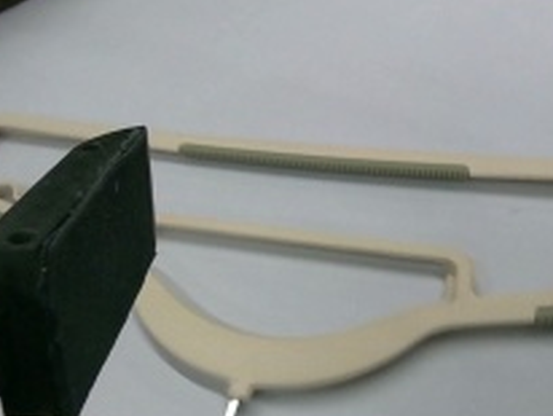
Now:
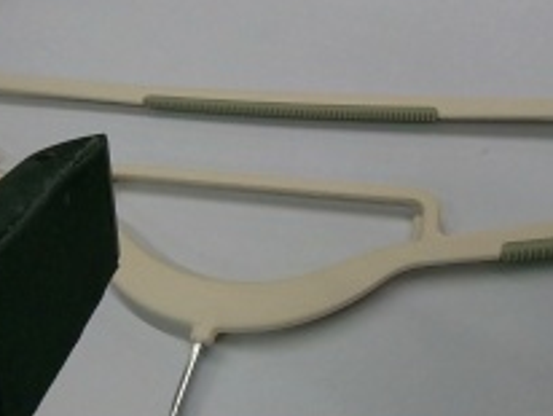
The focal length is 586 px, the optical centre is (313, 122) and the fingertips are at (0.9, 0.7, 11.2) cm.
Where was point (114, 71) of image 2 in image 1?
[149, 117]
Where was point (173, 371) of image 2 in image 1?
out of view
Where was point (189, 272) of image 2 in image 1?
[225, 325]
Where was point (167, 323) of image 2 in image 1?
[205, 377]
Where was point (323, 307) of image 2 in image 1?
[359, 366]
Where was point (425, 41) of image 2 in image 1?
[454, 97]
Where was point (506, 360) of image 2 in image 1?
out of view
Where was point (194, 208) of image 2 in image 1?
[230, 259]
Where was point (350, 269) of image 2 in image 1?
[385, 328]
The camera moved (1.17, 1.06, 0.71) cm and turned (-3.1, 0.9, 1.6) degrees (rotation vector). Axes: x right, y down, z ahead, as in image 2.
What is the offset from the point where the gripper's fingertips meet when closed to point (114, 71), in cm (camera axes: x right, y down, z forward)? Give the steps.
Match in image 1: (149, 117)
Lens distortion: small
Corrected for the turn = (149, 117) rotated by (3.1, -0.9, -1.6) degrees = (138, 90)
Disparity in x = 138 - 114 = 24 px
Pixels from centre = 138 - 313 = -175 px
Depth = (focal length * move right - pixels from centre * move ahead) / disparity = (586 * 1.17 - (-175) * 0.71) / 24 = (685.62 - (-124.25)) / 24 = 809.87 / 24 = 33.7 cm
Right of the camera = (x - centre x) * depth / focal length = (114 - 313) * 33.7 / 586 = -11.4 cm
Down from the camera = (y - centre y) * depth / focal length = (71 - 122) * 33.7 / 586 = -2.9 cm
From the fingertips = (right, down, depth) - fingertips = (-11.4, -2.9, 33.7) - (0.9, 0.7, 11.2) = (-12.3, -3.6, 22.5) cm
Would the fingertips close on that exact spot? no
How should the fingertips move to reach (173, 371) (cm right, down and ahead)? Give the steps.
Match in image 1: out of view, so can't triangulate
Estimated depth ~ 20.0 cm
Right of the camera = (x - centre x) * depth / focal length = (173 - 313) * 20.0 / 586 = -4.8 cm
Down from the camera = (y - centre y) * depth / focal length = (371 - 122) * 20.0 / 586 = 8.5 cm
From the fingertips = (right, down, depth) - fingertips = (-4.8, 8.5, 20.0) - (0.9, 0.7, 11.2) = (-5.7, 7.8, 8.8) cm
Would the fingertips close on that exact spot? no
